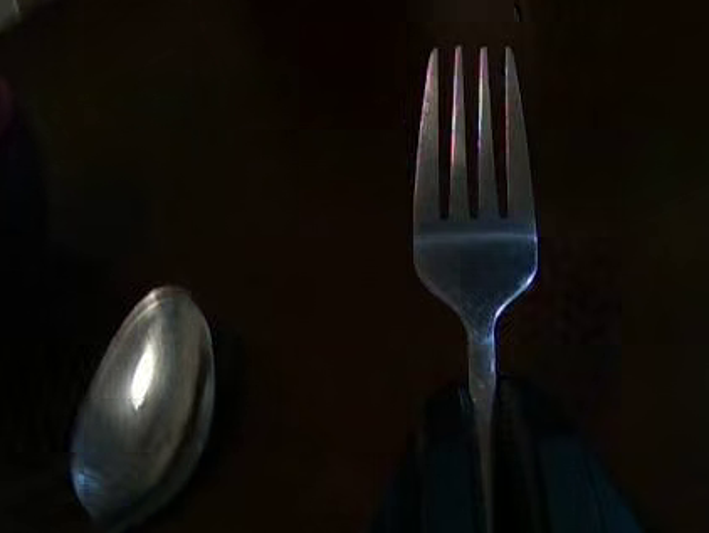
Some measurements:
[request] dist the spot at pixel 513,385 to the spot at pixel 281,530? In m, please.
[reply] About 0.088 meters
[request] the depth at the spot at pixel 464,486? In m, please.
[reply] About 0.077 meters
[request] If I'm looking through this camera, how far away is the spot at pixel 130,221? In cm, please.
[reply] About 30.4 centimeters
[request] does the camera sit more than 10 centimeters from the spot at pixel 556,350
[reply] Yes
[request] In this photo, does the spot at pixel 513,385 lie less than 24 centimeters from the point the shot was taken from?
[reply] Yes
